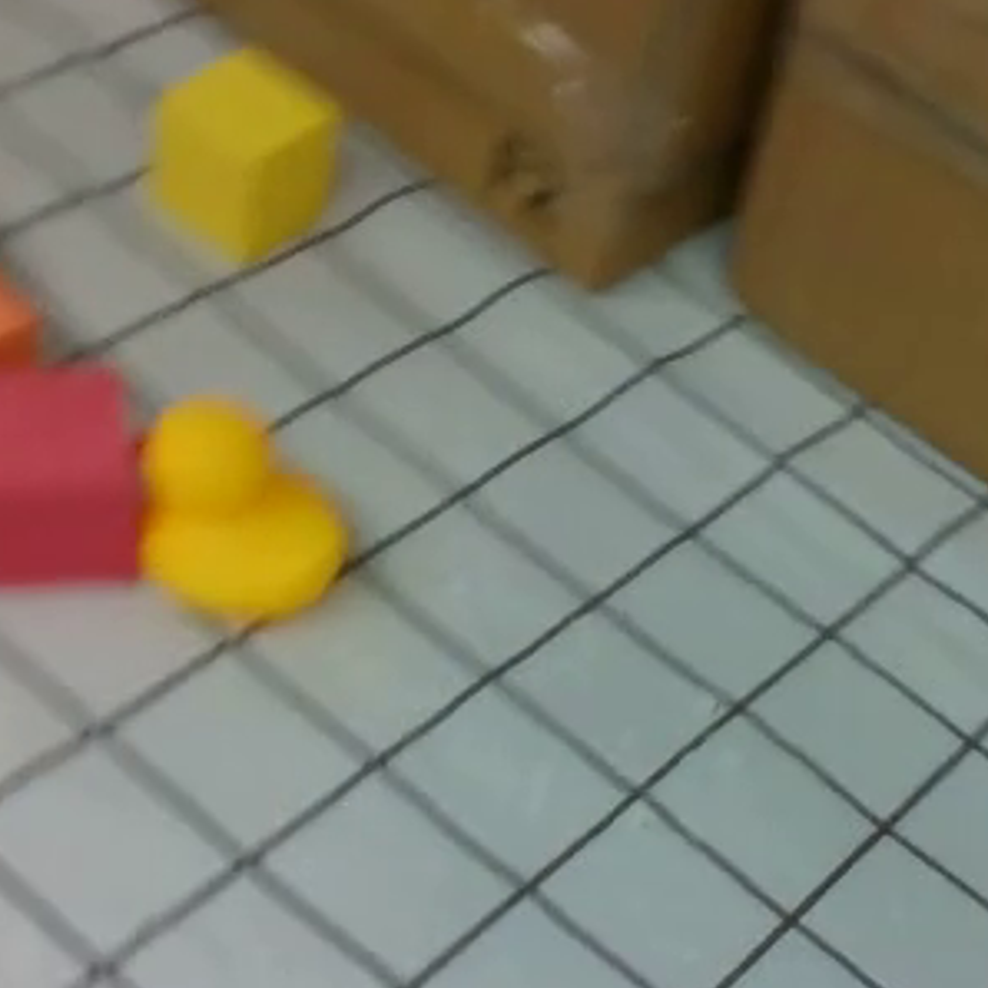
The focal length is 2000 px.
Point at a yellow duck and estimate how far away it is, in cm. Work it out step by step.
Location: (243, 538)
Edges: (150, 435), (299, 609)
Span in the image = sqrt((299 - 150)**2 + (609 - 435)**2) = 229 px
Real span ~ 5.1 cm
Depth = focal length * real span / span in the image = 2000 * 5.1 / 229 = 44.5 cm
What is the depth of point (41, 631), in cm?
46.1
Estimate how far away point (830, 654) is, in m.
0.513
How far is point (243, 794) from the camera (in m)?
0.446
